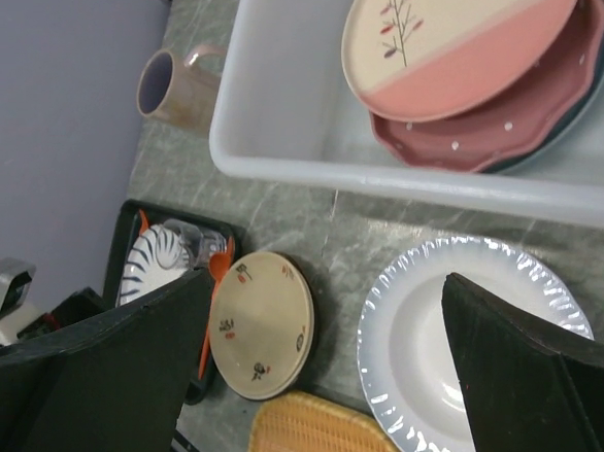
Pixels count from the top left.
> How far forward is the cream-and-pink plate near [429, 53], measured from the fingertips along where the gripper points? Measure in cm.
25.6 cm
> Which of these is nearer to the robot's fingertips: the orange woven squarish plate near [307, 439] or the white plate near [408, 378]?
the white plate
> What's the spacing between the jaw tips and the tan plate near [262, 310]? Measure in cm.
32.8 cm
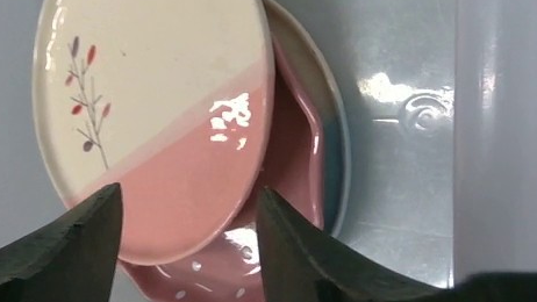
> How far forward is the cream-and-pink plate near [154, 58], measured from the fingertips along where the gripper points? Measure in cm.
11.9 cm
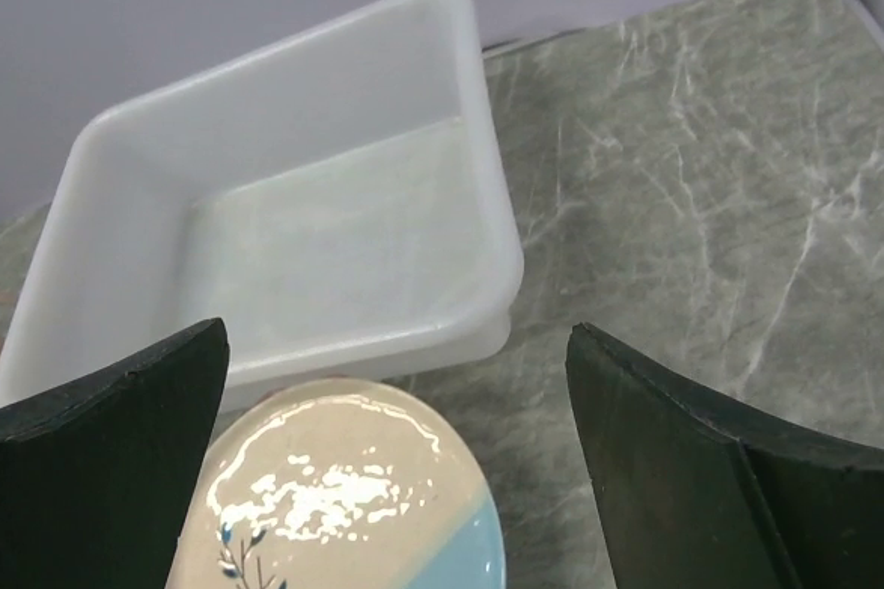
> How far forward is the plate near [344, 509], measured from the fingertips along where the gripper points? Measure in cm.
2.7 cm
